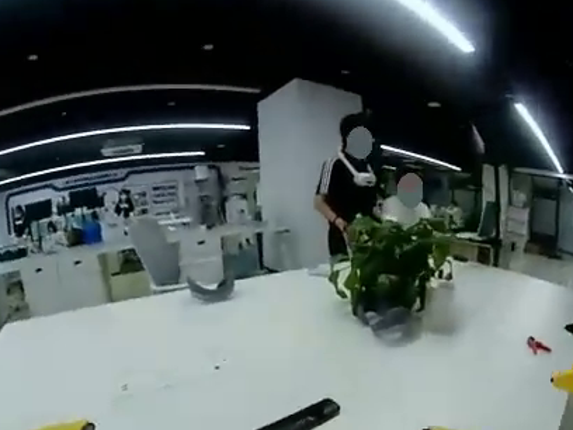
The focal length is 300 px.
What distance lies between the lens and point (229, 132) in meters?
5.72

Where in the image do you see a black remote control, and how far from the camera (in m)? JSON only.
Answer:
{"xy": [297, 423], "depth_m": 0.368}

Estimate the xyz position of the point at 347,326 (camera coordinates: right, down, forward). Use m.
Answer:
(0.169, 0.294, 0.748)

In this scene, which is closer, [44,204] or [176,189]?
[44,204]

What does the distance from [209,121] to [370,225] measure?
4.34 metres

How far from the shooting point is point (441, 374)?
0.49 meters

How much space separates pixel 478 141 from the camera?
5.146 ft

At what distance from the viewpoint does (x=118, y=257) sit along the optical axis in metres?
3.88

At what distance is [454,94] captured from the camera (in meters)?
3.27

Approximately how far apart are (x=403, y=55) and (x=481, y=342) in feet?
10.10

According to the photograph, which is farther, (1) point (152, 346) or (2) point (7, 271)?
(2) point (7, 271)

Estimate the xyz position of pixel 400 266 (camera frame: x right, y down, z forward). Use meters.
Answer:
(0.304, 0.124, 0.736)

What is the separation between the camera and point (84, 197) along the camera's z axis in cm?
438.7

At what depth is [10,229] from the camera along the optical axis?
359.3cm

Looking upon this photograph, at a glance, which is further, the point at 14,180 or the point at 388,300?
the point at 14,180

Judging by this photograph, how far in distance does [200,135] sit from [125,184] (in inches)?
66.52

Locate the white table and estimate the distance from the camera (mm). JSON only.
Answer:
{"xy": [162, 384], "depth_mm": 476}

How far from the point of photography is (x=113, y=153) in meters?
4.78

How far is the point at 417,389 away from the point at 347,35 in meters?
3.03
